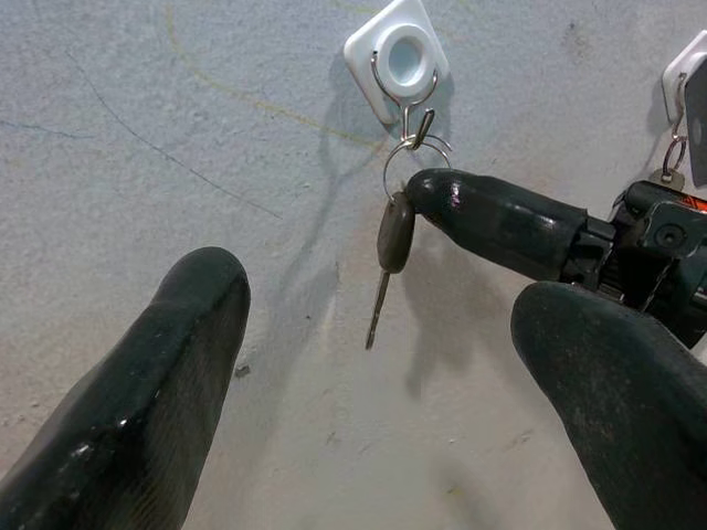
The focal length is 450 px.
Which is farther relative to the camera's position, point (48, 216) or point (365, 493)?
point (365, 493)

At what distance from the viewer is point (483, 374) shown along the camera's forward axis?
30.8 centimetres

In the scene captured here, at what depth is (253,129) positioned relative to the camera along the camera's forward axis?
0.612 ft

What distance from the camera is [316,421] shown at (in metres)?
0.26

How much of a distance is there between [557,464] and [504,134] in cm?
31.5

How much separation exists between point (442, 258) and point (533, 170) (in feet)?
0.24

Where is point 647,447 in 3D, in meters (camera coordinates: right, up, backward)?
(0.043, -0.027, -0.065)

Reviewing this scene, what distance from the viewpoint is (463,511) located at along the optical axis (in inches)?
14.38

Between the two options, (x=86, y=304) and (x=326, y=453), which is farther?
(x=326, y=453)

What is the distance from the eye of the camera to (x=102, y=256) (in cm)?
17.8

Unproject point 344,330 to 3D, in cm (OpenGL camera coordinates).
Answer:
(-0.6, -3.6, -24.4)

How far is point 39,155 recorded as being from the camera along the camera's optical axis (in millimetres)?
156

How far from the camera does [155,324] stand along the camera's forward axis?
2.77 inches

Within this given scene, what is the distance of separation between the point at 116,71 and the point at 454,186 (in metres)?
0.13

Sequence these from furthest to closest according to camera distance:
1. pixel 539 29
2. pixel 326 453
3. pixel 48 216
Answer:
pixel 326 453 > pixel 539 29 > pixel 48 216

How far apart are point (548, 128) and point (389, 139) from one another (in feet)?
0.33

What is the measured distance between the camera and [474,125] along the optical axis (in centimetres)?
23.1

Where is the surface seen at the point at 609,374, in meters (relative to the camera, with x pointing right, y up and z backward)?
(0.041, -0.018, -0.072)

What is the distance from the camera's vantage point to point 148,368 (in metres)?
0.06

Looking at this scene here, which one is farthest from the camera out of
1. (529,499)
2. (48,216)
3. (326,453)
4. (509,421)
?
(529,499)

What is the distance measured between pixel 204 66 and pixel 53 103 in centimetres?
5.3

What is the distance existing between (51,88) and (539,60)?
0.22 meters
